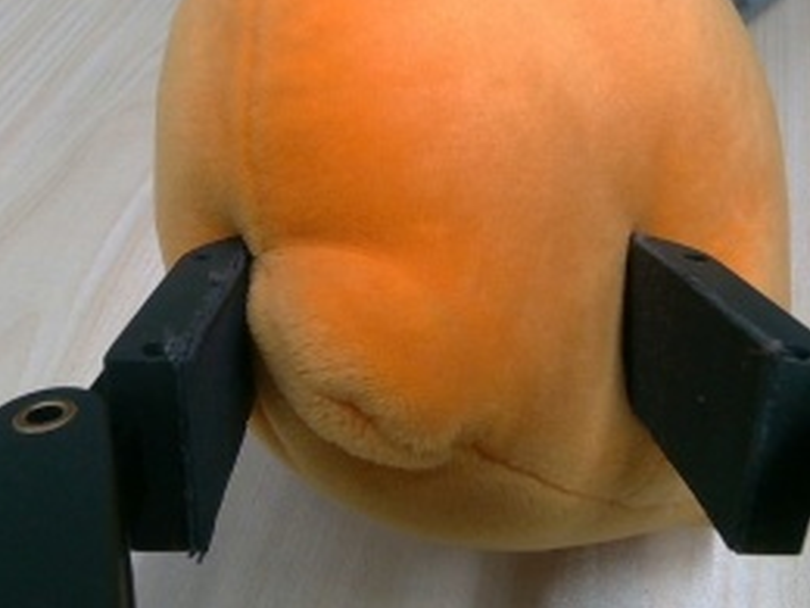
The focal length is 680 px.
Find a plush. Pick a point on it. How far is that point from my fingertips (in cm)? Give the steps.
Where the fingertips would meet: pixel (437, 285), depth ~ 11.4 cm
Plush: pixel (468, 101), depth ~ 8.0 cm
Ahead = object depth - fingertip depth = 8.0 - 11.4 = -3.4 cm
Right of the fingertips ~ 0.1 cm
Down from the fingertips ~ -2.4 cm
Straight-line distance = sqrt(ahead**2 + right**2 + down**2) = sqrt((-3.4)**2 + 0.1**2 + (-2.4)**2) = 4.2 cm
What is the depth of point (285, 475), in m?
0.156
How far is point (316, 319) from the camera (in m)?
0.079
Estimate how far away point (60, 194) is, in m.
0.212
